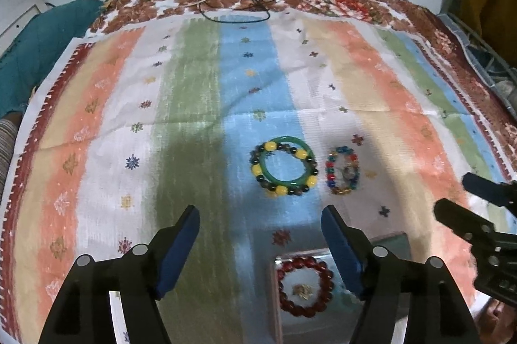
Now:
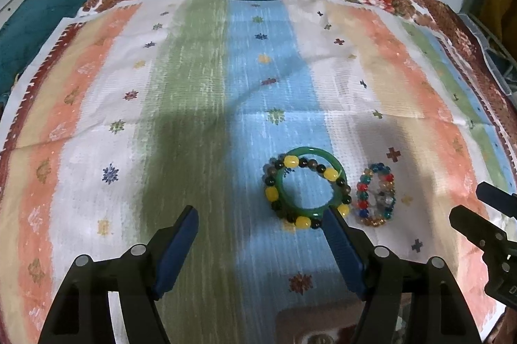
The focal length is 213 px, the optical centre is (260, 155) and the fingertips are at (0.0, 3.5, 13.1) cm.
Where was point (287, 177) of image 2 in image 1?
[268, 159]
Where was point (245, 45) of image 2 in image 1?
[235, 62]
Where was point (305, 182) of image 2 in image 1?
[282, 162]
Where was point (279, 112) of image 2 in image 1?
[262, 112]
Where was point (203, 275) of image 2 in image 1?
[204, 229]
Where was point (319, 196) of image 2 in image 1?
[294, 171]
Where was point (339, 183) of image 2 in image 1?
[308, 160]
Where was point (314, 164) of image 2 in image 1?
[288, 147]
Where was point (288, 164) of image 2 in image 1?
[268, 148]
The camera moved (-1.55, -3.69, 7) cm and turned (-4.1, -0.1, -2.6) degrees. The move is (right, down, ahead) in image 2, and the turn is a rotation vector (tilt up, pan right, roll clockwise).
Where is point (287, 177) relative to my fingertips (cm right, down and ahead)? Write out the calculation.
In image 1: (268, 159)
Lens distortion: small
Without the rotation = (268, 159) rotated by (4.1, 0.1, 2.6) degrees = (269, 144)
Parallax in y = 144 − 177 = -33 px
Pixels from centre = 144 − 155 = -11 px
Depth = (focal length × move down − pixels from centre × move ahead) ÷ parallax = (213 × (-3.69) − (-11) × 7) ÷ (-33) = (-785.97 − (-77)) ÷ (-33) = -708.97 ÷ (-33) = 21.5 cm
Right of the camera = (x − centre x) × depth ÷ focal length = (287 − 260) × 21.5 ÷ 213 = 2.7 cm
Down from the camera = (y − centre y) × depth ÷ focal length = (177 − 155) × 21.5 ÷ 213 = 2.2 cm
From the fingertips = (right, down, depth) − fingertips = (2.7, 2.2, 21.5) − (0.0, 3.5, 13.1) = (2.7, -1.3, 8.4) cm
Is that point where the fingertips would close? no
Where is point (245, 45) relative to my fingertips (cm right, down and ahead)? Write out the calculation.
In image 1: (235, 62)
Lens distortion: too large to triangulate
Estimated depth ≈ 29.8 cm
Right of the camera ≈ -2.2 cm
Down from the camera ≈ -17.0 cm
From the fingertips = (right, down, depth) − fingertips = (-2.2, -17.0, 29.8) − (0.0, 3.5, 13.1) = (-2.2, -20.5, 16.7) cm
Is that point where the fingertips would close? no
